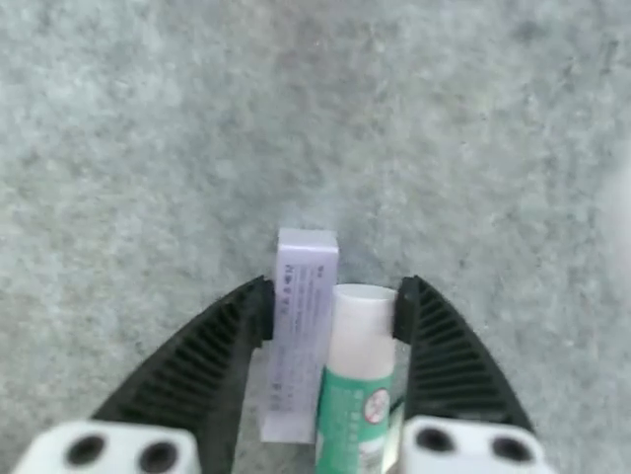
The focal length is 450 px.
the lilac eraser aperture needed:
1.5 centimeters
approx. length of the lilac eraser:
6.2 centimeters
